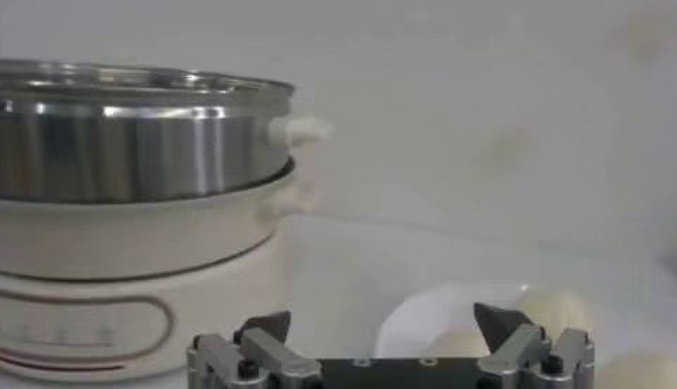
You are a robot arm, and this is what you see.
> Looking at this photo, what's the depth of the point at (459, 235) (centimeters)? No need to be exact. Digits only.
70
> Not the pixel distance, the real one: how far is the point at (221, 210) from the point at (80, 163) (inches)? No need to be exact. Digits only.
4
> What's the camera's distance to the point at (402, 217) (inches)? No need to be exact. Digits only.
28
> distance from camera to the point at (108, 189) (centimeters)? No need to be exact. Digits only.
30
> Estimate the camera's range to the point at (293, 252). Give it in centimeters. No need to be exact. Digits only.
61
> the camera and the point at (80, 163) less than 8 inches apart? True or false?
False.
